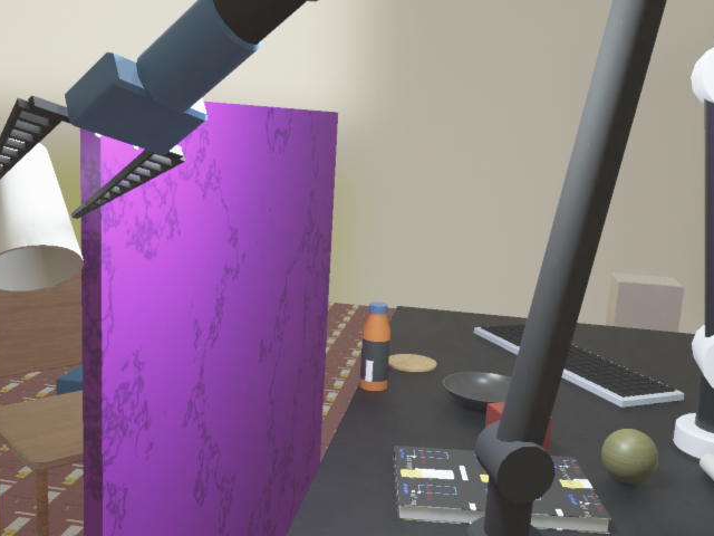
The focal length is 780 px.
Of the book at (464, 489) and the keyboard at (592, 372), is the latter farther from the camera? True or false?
true
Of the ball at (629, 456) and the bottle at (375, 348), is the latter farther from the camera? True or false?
true
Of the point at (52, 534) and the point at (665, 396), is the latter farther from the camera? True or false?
false
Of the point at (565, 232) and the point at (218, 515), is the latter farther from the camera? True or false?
true
